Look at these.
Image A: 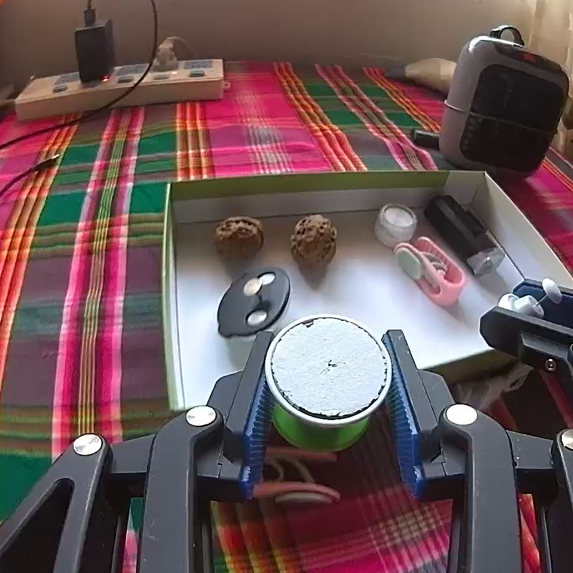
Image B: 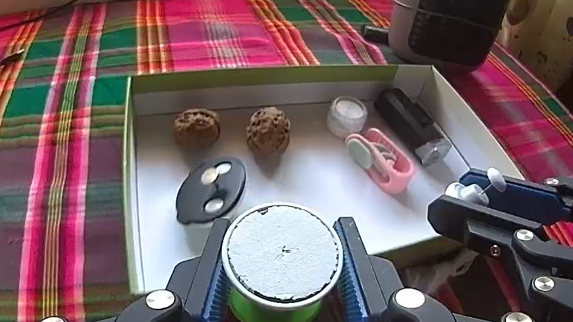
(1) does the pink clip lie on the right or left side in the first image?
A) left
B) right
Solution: B
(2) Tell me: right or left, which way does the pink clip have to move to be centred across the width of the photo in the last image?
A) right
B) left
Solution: B
